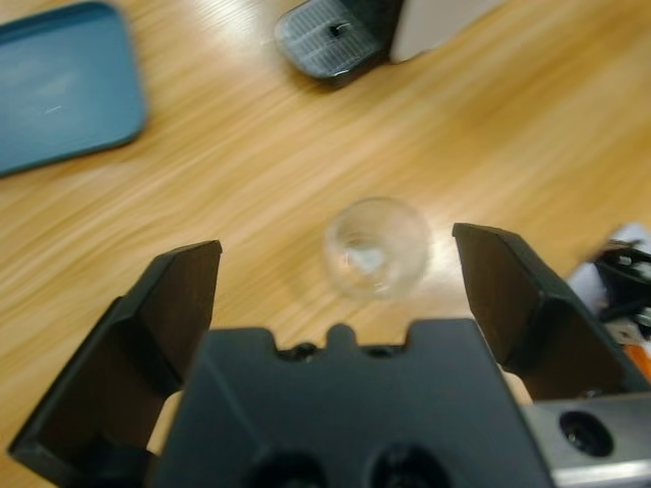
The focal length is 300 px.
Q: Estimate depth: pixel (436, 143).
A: 31.1 centimetres
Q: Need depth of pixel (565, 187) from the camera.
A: 31.2 centimetres
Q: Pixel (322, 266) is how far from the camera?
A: 28.6 centimetres
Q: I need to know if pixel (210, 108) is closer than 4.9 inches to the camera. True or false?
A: false
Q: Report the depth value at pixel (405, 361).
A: 5.3 centimetres
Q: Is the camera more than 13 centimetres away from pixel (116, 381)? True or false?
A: false
